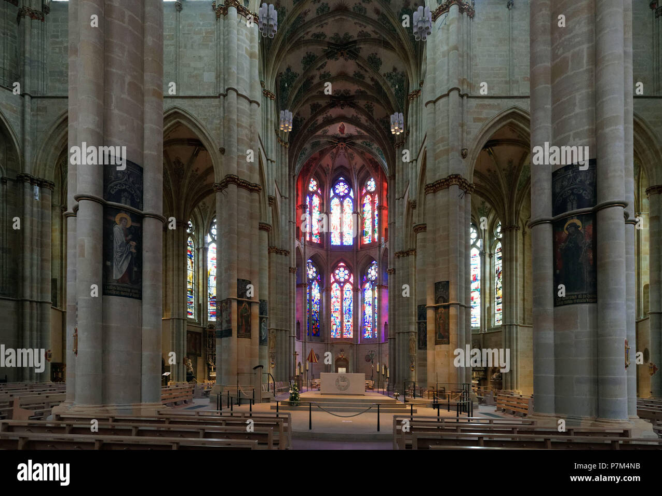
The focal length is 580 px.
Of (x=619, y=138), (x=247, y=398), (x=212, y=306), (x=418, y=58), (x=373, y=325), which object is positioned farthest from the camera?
(x=373, y=325)

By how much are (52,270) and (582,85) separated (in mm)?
27820

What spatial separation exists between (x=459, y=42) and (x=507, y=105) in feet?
11.6

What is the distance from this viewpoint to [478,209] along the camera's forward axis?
4195cm

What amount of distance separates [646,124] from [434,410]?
1493cm

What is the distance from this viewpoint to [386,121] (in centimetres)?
4743

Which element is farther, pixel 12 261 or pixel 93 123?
pixel 12 261

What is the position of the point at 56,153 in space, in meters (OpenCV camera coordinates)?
(-12.96, -4.46, 27.26)

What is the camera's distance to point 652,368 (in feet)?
75.5

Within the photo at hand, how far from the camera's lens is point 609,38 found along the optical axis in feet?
38.9

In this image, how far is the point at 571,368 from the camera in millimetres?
11778

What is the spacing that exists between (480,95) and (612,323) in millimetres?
17160

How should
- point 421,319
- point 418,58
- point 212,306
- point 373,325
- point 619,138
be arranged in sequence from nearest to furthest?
point 619,138, point 421,319, point 418,58, point 212,306, point 373,325

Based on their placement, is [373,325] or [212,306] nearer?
[212,306]

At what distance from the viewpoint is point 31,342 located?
25.8 m

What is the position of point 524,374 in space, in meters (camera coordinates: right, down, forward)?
(11.66, 7.64, 34.83)

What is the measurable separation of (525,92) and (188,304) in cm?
2718

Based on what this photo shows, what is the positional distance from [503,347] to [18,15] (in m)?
31.9

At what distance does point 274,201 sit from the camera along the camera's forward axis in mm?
37329

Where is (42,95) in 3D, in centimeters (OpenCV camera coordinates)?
(-1352, -716, 2699)

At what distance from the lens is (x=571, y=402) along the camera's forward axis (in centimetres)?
1171

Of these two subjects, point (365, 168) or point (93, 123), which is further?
point (365, 168)

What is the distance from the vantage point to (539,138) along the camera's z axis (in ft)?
42.7
